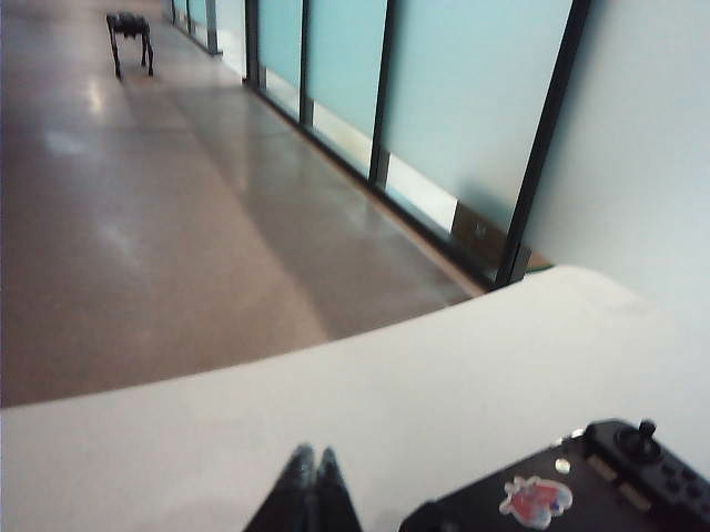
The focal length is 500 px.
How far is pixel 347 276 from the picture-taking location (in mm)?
2069

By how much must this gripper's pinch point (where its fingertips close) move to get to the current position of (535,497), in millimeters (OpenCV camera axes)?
(120, 111, 234)

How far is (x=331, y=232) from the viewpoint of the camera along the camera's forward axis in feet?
7.911

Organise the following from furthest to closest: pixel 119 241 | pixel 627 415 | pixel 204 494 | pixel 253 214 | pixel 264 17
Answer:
pixel 264 17 → pixel 253 214 → pixel 119 241 → pixel 627 415 → pixel 204 494

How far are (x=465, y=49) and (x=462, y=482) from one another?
1.982 meters

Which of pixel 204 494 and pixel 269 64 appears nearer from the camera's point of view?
pixel 204 494

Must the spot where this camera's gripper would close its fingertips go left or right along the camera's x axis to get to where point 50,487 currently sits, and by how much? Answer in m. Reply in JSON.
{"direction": "left", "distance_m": 0.194}

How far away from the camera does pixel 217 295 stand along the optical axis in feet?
6.138

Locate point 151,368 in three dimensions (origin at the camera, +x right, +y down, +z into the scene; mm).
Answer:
(-638, 303, 1515)

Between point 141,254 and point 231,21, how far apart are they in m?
3.983

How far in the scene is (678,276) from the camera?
1.334 meters

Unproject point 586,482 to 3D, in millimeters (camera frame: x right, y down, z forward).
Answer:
(150, 145, 341)

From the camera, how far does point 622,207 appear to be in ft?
4.789

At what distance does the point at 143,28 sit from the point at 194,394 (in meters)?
5.460

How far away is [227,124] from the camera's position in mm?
3751

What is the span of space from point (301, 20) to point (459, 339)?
11.470ft

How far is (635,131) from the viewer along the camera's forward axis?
4.571ft

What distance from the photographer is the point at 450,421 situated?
412 millimetres

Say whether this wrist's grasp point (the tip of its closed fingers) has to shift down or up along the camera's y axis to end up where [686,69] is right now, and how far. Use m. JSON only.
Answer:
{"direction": "up", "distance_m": 0.527}

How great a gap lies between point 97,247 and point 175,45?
15.650ft

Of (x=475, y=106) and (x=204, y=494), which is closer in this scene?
(x=204, y=494)

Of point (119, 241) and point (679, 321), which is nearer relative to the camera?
point (679, 321)

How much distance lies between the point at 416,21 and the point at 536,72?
0.807 metres

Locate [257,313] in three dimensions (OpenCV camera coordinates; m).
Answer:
(-0.380, 0.163, 1.797)

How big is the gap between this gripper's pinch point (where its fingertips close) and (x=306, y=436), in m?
0.306

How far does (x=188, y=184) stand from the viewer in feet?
8.926

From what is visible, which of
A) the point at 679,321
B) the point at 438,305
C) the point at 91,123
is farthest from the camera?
the point at 91,123
